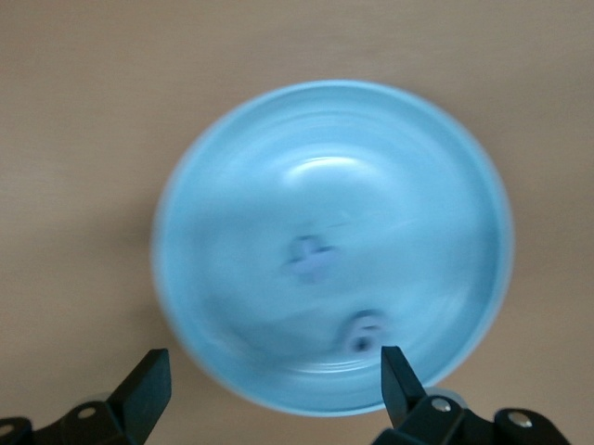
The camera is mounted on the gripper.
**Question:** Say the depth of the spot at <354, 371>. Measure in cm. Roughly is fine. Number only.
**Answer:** 23

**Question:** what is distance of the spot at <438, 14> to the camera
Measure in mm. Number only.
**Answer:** 196

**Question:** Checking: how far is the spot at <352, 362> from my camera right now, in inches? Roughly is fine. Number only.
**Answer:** 9

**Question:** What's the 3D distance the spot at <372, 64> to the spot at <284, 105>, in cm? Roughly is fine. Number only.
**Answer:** 6

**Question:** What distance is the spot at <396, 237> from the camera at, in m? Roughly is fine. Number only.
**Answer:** 0.22

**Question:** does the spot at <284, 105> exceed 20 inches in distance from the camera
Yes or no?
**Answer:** no

